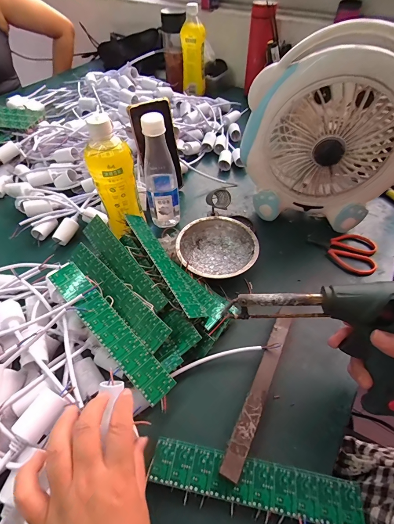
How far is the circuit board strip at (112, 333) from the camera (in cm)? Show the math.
Edges: (59, 268), (164, 395)
Real size ≈ 19.9 cm
Apparent size = √((164 − 59)² + (395 − 268)²) = 165 px
Focal length ≈ 280 px
Distance = focal length × real size / apparent size = 280 × 19.9 / 165 = 33.8 cm
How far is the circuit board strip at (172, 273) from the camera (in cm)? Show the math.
Edges: (138, 216), (205, 317)
Real size ≈ 17.4 cm
Apparent size = √((205 − 138)² + (317 − 216)²) = 121 px
Distance = focal length × real size / apparent size = 280 × 17.4 / 121 = 40.3 cm
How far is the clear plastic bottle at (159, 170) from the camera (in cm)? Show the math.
Edges: (151, 112), (168, 228)
Real size ≈ 19.7 cm
Apparent size = √((168 − 151)² + (228 − 112)²) = 117 px
Distance = focal length × real size / apparent size = 280 × 19.7 / 117 = 47.1 cm
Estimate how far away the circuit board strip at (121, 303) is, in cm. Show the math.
Edges: (72, 252), (163, 343)
Real size ≈ 17.1 cm
Apparent size = √((163 − 72)² + (343 − 252)²) = 129 px
Distance = focal length × real size / apparent size = 280 × 17.1 / 129 = 37.1 cm
